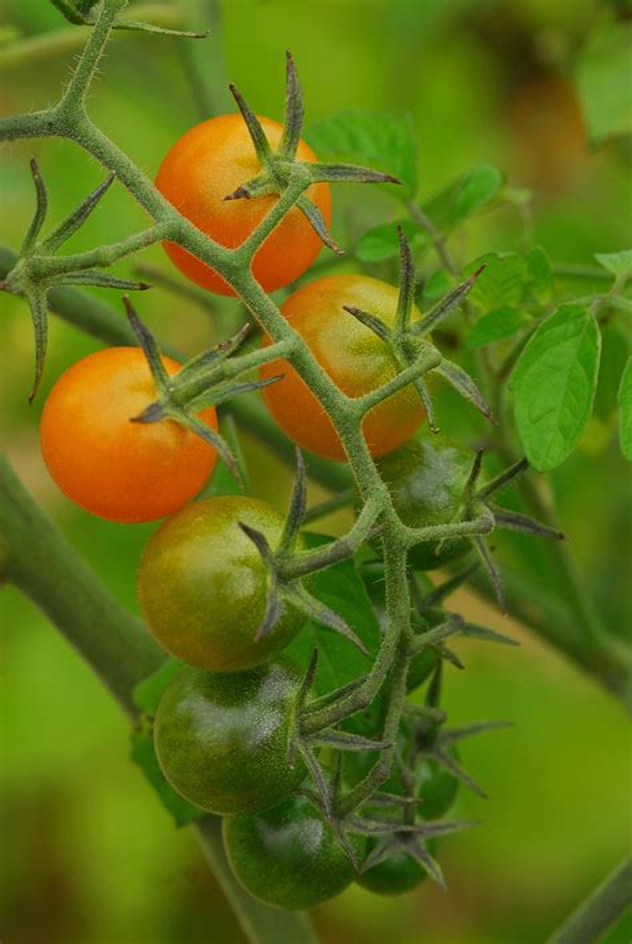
Check: the tomato calyx located at 307,562 nearer than 160 millimeters to camera? Reply YES or NO.
Answer: NO
please estimate depth for the green tomato located at 214,586
A rough figure will do. Tell me briefly.
Answer: 281 millimeters.
Give me the depth of the tomato cluster. A rough figure will do. Tell me briefly.
Answer: About 282 millimeters.
distance from camera to pixel 424,507? A rough figure will do. Answer in a sentence.
Answer: It's about 307 millimeters away.
Need to know the nearer one: pixel 523,600 or the tomato located at 342,366. Tell me briefly.
Answer: Going with the tomato located at 342,366.
distance from camera to pixel 202,766? A rough figure will do. Tell me briefly.
Answer: Approximately 295 millimeters.
How far from the tomato calyx located at 307,562 is the tomato cluster located at 218,547? A rough figure will do. Tell me briefly.
Answer: Approximately 17 millimeters.
Report the point-to-point distance between pixel 424,507 and the green tomato located at 214,586. A rough figure will do. Tell me briefly.
Answer: About 41 millimeters apart.
